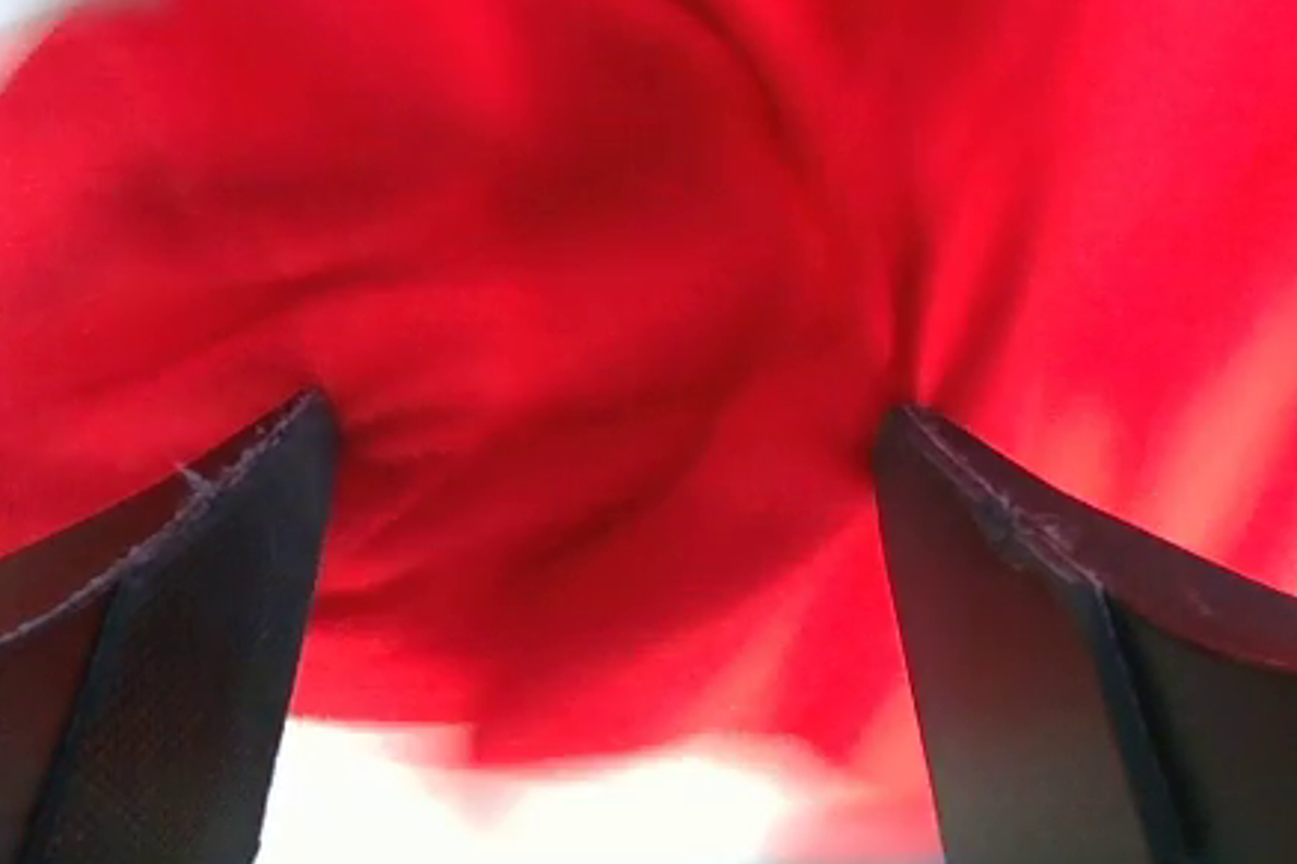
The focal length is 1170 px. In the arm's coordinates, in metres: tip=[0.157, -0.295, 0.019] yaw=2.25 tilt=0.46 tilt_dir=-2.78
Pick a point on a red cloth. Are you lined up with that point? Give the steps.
Red cloth: pixel (737, 13)
Spot straight below the gripper: (608, 420)
Error right in the image ~ 0.015 m
Error up in the image ~ 0.052 m
Image right, in the arm's axes = (cos(yaw), sin(yaw)) = (cos(2.25), sin(2.25)) = (-0.628, 0.778)
Image up, in the arm's axes = (-sin(yaw), cos(yaw)) = (-0.778, -0.628)
Move = error right * image right + error up * image up = 0.015 * (-0.628, 0.778) + 0.052 * (-0.778, -0.628) = (-0.050, -0.021) m
New position = tip + move = (0.157, -0.295) + (-0.050, -0.021) = (0.107, -0.316) m
Length of the move = sqrt((-0.050)**2 + (-0.021)**2) = 0.054 m
Lined up (within 0.02 m)? 0.054 >= 0.02, so no
